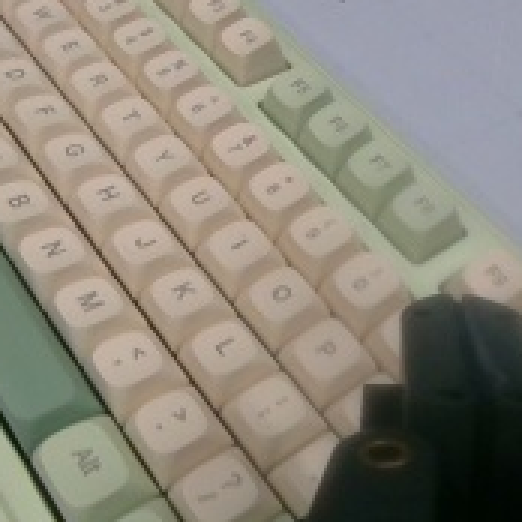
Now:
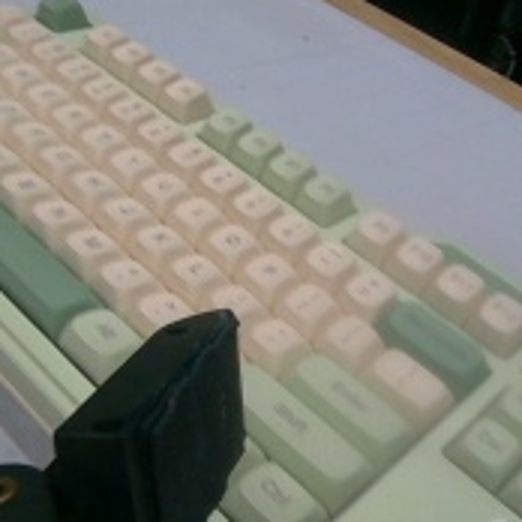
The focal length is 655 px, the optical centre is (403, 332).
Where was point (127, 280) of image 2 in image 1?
[127, 369]
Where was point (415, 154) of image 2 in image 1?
out of view
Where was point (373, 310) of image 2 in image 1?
hidden
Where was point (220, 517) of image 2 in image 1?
out of view
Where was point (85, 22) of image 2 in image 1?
out of view
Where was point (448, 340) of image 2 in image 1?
out of view
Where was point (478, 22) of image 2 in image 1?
out of view
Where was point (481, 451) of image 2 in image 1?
out of view
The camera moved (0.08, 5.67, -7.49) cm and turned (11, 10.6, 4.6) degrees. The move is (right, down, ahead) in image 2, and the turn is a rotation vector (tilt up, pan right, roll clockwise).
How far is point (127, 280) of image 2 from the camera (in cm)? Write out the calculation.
In image 1: (127, 369)
Lens distortion: small
Without the rotation = (127, 369) rotated by (-11, -10.6, -4.6) degrees = (-33, 540)
Shift in y = 540 − 280 = 260 px
Pixels from centre = 540 − 332 = 208 px
Depth = (focal length × move down − pixels from centre × move ahead) / shift = (655 × 5.67 − 208 × (-7.49)) / 260 = (3713.85 − (-1557.92)) / 260 = 5271.77 / 260 = 20.3 cm
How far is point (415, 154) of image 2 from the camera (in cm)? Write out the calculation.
In image 1: out of view, so can't triangulate
Depth by eye ≈ 37.6 cm
